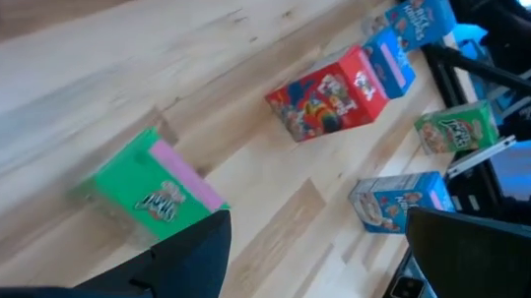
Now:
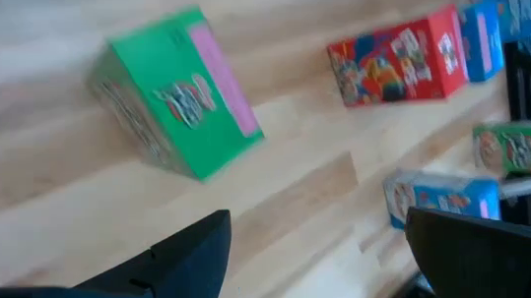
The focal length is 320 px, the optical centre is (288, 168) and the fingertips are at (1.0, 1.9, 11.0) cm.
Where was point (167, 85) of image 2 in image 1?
[145, 197]
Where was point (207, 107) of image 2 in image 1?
[178, 202]
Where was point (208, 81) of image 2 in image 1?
[174, 182]
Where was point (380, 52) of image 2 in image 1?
[311, 95]
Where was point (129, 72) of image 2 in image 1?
[113, 198]
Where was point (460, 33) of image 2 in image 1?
[370, 65]
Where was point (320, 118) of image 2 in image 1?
[277, 157]
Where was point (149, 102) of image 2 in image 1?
[133, 215]
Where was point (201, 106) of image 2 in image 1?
[173, 203]
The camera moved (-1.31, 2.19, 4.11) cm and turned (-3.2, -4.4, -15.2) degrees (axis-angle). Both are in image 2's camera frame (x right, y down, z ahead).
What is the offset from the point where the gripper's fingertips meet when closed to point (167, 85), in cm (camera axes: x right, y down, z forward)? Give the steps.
Match in image 1: (145, 197)
Lens distortion: small
Corrected for the turn = (145, 197) rotated by (3.2, 4.4, 15.2) degrees = (173, 145)
Shift in y = 145 − 85 = 60 px
Pixels from centre = 145 − 168 = -23 px
Depth = (focal length × move down − pixels from centre × move ahead) ÷ shift = (320 × 2.19 − (-23) × 4.11) ÷ 60 = (700.8 − (-94.53)) ÷ 60 = 795.33 ÷ 60 = 13.3 cm
Right of the camera = (x − centre x) × depth ÷ focal length = (167 − 288) × 13.3 ÷ 320 = -5.0 cm
Down from the camera = (y − centre y) × depth ÷ focal length = (85 − 168) × 13.3 ÷ 320 = -3.4 cm
Offset = (right, down, depth) − fingertips = (-5.0, -3.4, 13.3) − (1.0, 1.9, 11.0) = (-6.0, -5.3, 2.3) cm
Would the fingertips close on that exact spot? no
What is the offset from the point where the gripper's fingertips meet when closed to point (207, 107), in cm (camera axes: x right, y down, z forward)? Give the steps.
Match in image 1: (178, 202)
Lens distortion: small
Corrected for the turn = (178, 202) rotated by (3.2, 4.4, 15.2) degrees = (202, 158)
Shift in y = 158 − 107 = 51 px
Pixels from centre = 158 − 168 = -10 px
Depth = (focal length × move down − pixels from centre × move ahead) ÷ shift = (320 × 2.19 − (-10) × 4.11) ÷ 51 = (700.8 − (-41.1)) ÷ 51 = 741.9 ÷ 51 = 14.5 cm
Right of the camera = (x − centre x) × depth ÷ focal length = (207 − 288) × 14.5 ÷ 320 = -3.7 cm
Down from the camera = (y − centre y) × depth ÷ focal length = (107 − 168) × 14.5 ÷ 320 = -2.8 cm
Offset = (right, down, depth) − fingertips = (-3.7, -2.8, 14.5) − (1.0, 1.9, 11.0) = (-4.7, -4.7, 3.5) cm
Would the fingertips close on that exact spot? no
